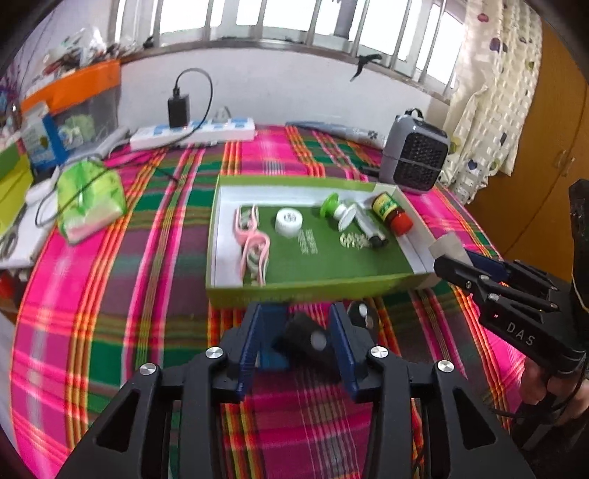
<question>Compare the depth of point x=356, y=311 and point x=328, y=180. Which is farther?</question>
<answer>Point x=328, y=180 sits farther back.</answer>
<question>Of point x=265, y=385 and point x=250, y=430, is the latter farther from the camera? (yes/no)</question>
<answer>No.</answer>
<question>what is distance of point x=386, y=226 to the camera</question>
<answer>Estimated at 279 mm.</answer>
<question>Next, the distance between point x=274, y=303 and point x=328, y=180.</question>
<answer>169 mm</answer>
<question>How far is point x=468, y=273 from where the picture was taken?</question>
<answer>Its depth is about 130 mm.</answer>
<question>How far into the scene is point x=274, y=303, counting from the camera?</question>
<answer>Estimated at 173 mm.</answer>
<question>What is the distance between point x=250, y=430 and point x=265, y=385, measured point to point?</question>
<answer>It comes to 37 mm.</answer>
